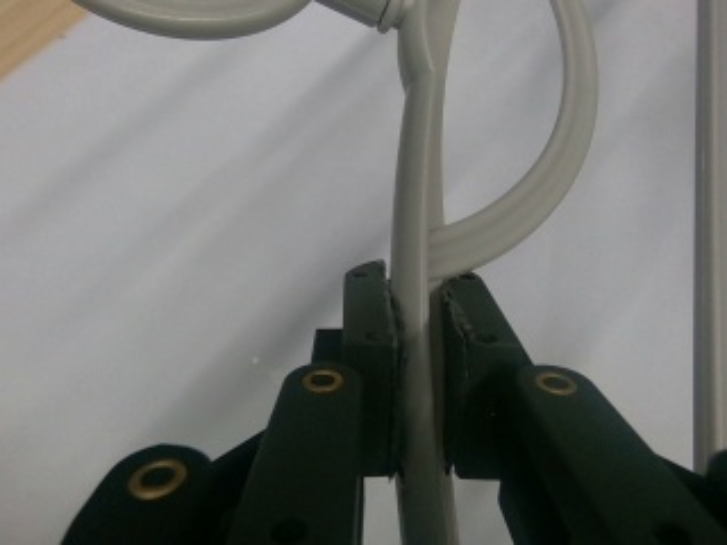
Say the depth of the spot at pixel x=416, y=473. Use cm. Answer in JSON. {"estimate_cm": 7.8}
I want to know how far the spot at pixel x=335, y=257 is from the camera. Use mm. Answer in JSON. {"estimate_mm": 224}
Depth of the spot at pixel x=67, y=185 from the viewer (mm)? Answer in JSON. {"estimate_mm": 246}
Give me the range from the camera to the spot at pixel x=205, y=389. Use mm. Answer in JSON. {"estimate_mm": 207}
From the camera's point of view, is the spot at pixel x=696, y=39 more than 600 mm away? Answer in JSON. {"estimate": false}
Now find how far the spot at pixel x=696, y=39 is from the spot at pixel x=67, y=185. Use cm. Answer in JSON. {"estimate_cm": 33.0}
